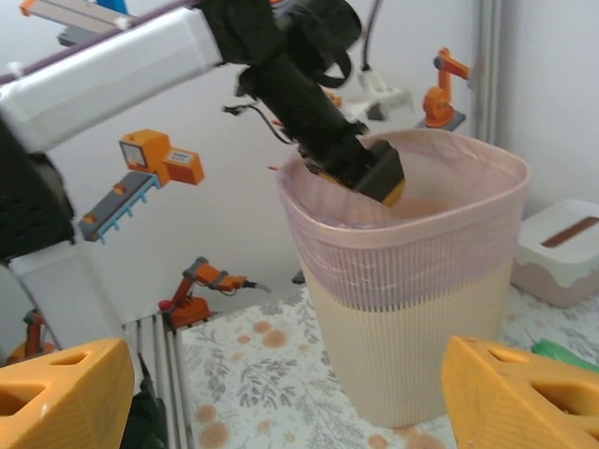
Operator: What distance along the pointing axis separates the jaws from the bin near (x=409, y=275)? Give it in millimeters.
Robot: About 250 millimetres, forward only.
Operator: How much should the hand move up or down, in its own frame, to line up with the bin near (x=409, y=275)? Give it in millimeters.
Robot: It's 157 millimetres down in the gripper's frame.
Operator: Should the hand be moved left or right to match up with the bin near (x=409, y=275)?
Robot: Easy: right.
